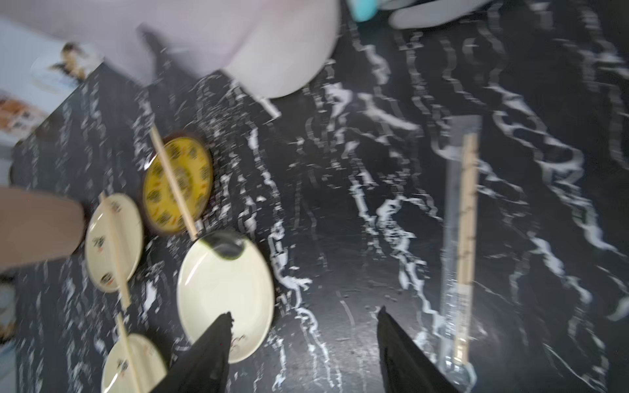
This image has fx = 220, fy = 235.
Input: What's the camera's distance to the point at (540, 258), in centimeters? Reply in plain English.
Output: From where the picture was taken, the point at (540, 258) is about 18.1 centimeters away.
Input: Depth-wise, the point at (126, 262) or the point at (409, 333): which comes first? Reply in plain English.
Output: Between the point at (409, 333) and the point at (126, 262), the nearer to the camera turns out to be the point at (409, 333).
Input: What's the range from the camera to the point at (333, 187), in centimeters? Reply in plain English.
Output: The distance from the camera to the point at (333, 187) is 25.2 centimeters.
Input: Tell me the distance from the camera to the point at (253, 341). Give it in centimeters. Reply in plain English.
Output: From where the picture was taken, the point at (253, 341) is about 25.8 centimeters away.
